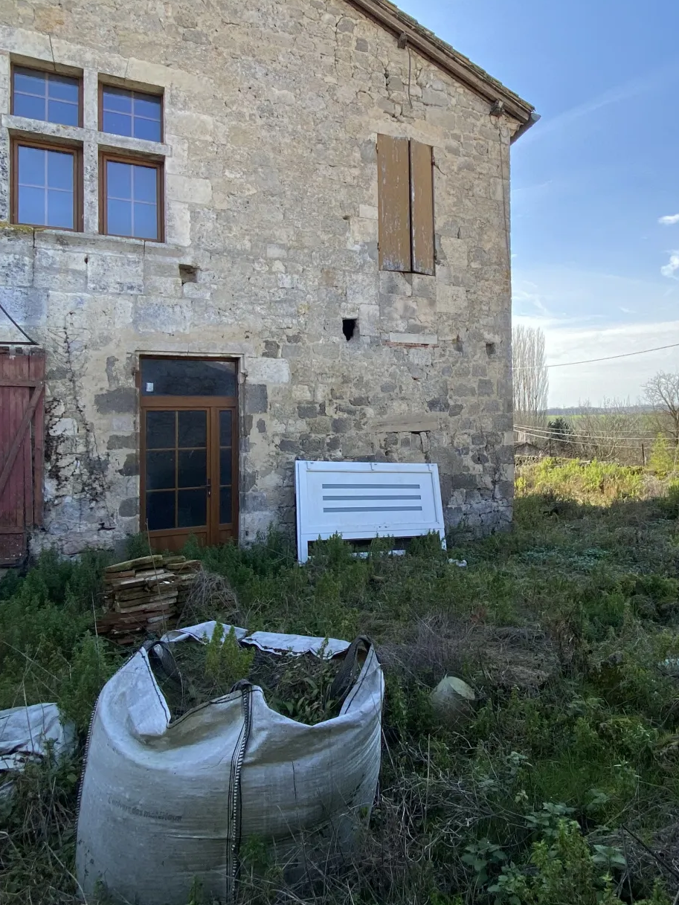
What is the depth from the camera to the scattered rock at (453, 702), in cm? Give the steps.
Opposite edges: (429, 699), (477, 699)
Actual size parallel to the image plane ≈ 23.9 cm
Apparent size = 477 - 429 = 48 px
Focal length ≈ 720 px
Distance = focal length * actual size / apparent size = 720 * 23.9 / 48 = 358.5 cm
